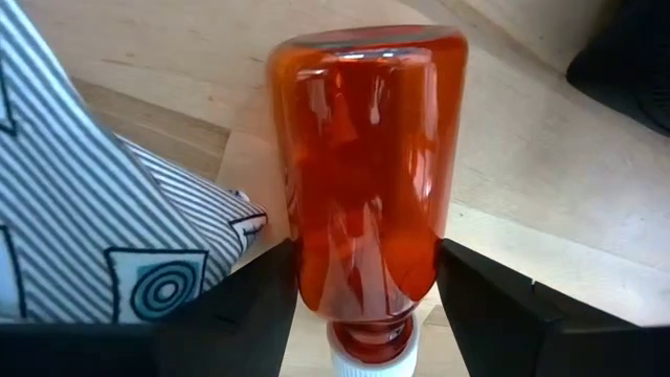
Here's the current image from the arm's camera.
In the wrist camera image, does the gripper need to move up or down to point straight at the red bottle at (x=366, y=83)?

up

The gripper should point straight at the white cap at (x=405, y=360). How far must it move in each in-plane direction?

0.9 centimetres to the right, then 2.3 centimetres down

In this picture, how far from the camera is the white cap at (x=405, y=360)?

9.6 centimetres

